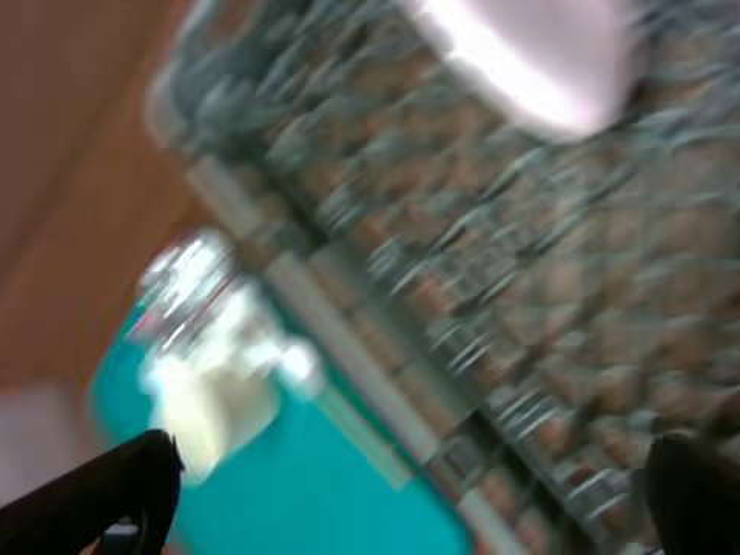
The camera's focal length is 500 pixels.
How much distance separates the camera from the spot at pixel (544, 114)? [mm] 325 millimetres
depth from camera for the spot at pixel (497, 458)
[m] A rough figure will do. 0.33 metres
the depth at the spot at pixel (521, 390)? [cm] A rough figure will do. 36 centimetres
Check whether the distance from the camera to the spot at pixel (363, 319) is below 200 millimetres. no
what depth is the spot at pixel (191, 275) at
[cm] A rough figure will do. 47 centimetres
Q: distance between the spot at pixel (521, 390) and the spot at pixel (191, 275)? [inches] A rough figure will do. 12 inches
